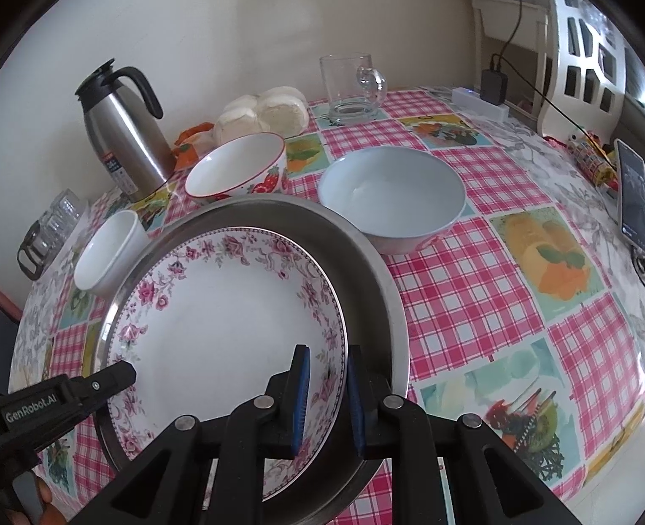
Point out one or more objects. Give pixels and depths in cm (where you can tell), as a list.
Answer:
- strawberry bowl (238, 168): 28.7 cm
- phone (633, 197)
- whole pale blue bowl (392, 197): 21.4 cm
- steel jug (122, 130)
- glass mug (352, 88)

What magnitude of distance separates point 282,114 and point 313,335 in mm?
331

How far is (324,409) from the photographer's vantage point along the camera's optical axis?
10.6 centimetres

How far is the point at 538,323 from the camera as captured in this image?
0.148 meters

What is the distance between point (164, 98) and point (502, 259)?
669 millimetres

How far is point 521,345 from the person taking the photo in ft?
0.470

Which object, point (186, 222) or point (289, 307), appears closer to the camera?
point (289, 307)

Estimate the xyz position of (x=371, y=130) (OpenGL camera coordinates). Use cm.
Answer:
(7.1, 19.7, -34.6)

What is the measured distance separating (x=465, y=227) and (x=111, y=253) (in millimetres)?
415

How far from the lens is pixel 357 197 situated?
0.711ft

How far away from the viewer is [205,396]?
0.142 meters

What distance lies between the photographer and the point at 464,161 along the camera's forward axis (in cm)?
27.5

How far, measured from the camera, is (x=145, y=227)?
321 millimetres

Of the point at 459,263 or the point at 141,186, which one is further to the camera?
the point at 141,186

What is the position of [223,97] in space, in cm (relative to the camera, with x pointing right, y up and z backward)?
(-21.7, 37.2, -46.1)

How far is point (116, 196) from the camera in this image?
44.5 centimetres

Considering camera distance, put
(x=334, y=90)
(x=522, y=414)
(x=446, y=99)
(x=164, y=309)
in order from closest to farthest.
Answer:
(x=522, y=414), (x=164, y=309), (x=334, y=90), (x=446, y=99)

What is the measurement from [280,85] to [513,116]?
0.497m
